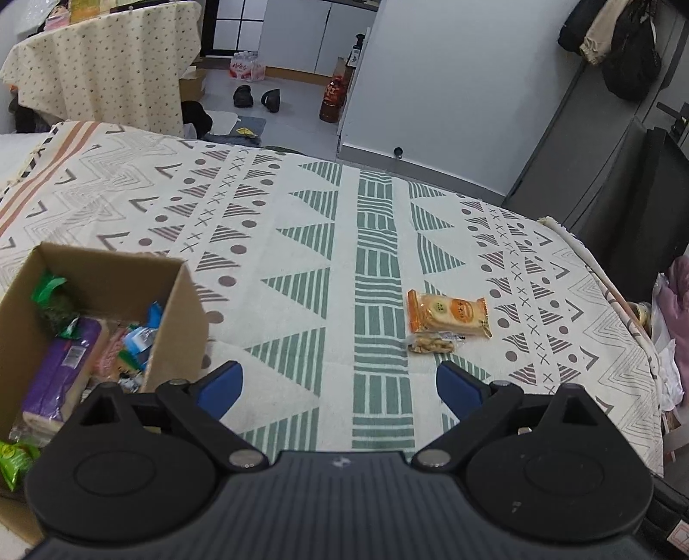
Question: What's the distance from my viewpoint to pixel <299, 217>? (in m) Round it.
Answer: 0.41m

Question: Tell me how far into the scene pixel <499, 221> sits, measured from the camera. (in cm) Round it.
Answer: 51cm

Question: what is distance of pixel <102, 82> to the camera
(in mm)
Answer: 456mm

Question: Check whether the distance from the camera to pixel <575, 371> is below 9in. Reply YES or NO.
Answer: NO

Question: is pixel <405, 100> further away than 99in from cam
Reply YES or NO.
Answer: NO

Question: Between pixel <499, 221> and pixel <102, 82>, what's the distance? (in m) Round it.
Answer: 0.89m

